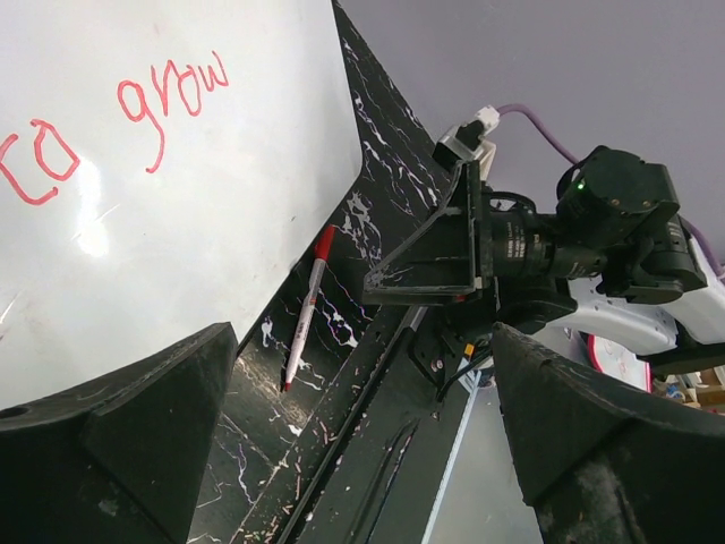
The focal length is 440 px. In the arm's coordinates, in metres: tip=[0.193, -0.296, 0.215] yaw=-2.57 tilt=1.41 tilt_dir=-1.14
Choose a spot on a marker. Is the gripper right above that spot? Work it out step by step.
Marker: pixel (323, 244)
Spot straight below the gripper: (144, 415)
Offset right in the image ≈ 0.124 m
Offset up in the image ≈ 0.178 m
Image right, in the arm's axes = (cos(yaw), sin(yaw)) = (cos(-2.57), sin(-2.57)) = (-0.841, -0.541)
Image up, in the arm's axes = (-sin(yaw), cos(yaw)) = (0.541, -0.841)
Move = offset right × image right + offset up × image up = 0.124 × (-0.841, -0.541) + 0.178 × (0.541, -0.841) = (-0.008, -0.217) m
New position = tip + move = (0.193, -0.296) + (-0.008, -0.217) = (0.185, -0.513) m
Distance to move = √((-0.008)² + (-0.217)²) = 0.217 m
Lined up (within 0.02 m)? 0.217 ≥ 0.02, so no
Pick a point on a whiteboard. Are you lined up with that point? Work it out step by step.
Whiteboard: pixel (164, 201)
Spot straight below the gripper: (144, 415)
Offset right in the image ≈ -0.045 m (measured in the arm's xy plane; from this camera angle, the point appears right of the landing spot)
Offset up in the image ≈ 0.094 m
Image right, in the arm's axes = (cos(yaw), sin(yaw)) = (cos(-2.57), sin(-2.57)) = (-0.841, -0.541)
Image up, in the arm's axes = (-sin(yaw), cos(yaw)) = (0.541, -0.841)
Move = offset right × image right + offset up × image up = -0.045 × (-0.841, -0.541) + 0.094 × (0.541, -0.841) = (0.089, -0.055) m
New position = tip + move = (0.193, -0.296) + (0.089, -0.055) = (0.282, -0.351) m
Distance to move = √(0.089² + (-0.055)²) = 0.105 m
Lined up (within 0.02 m)? 0.105 ≥ 0.02, so no
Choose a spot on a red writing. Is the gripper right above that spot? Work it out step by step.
Red writing: pixel (137, 112)
Spot straight below the gripper: (144, 415)
Offset right in the image ≈ -0.074 m
Offset up in the image ≈ 0.119 m
Image right, in the arm's axes = (cos(yaw), sin(yaw)) = (cos(-2.57), sin(-2.57)) = (-0.841, -0.541)
Image up, in the arm's axes = (-sin(yaw), cos(yaw)) = (0.541, -0.841)
Move = offset right × image right + offset up × image up = -0.074 × (-0.841, -0.541) + 0.119 × (0.541, -0.841) = (0.127, -0.060) m
New position = tip + move = (0.193, -0.296) + (0.127, -0.060) = (0.320, -0.356) m
Distance to move = √(0.127² + (-0.060)²) = 0.140 m
Lined up (within 0.02 m)? 0.140 ≥ 0.02, so no
